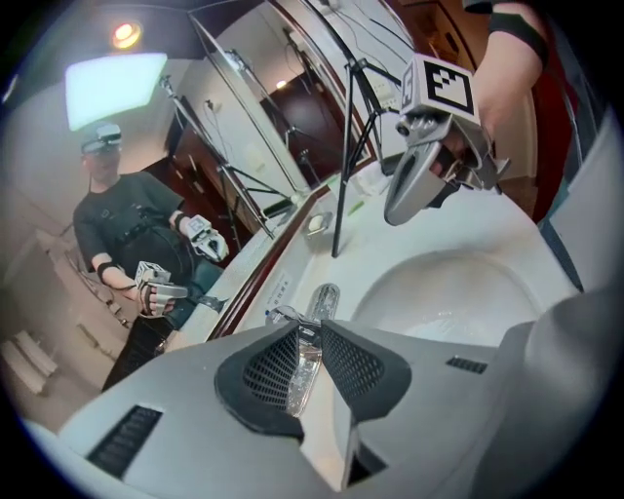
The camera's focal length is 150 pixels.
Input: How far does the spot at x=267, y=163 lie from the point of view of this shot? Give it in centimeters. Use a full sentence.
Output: As far as I can tell, the spot at x=267, y=163 is 77.3 centimeters from the camera.
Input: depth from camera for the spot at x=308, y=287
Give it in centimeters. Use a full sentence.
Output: From the viewpoint of this photo, the spot at x=308, y=287 is 36.2 centimeters away.
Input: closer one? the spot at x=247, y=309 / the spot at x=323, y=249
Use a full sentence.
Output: Of the spot at x=247, y=309 and the spot at x=323, y=249, nearest the camera position is the spot at x=247, y=309.
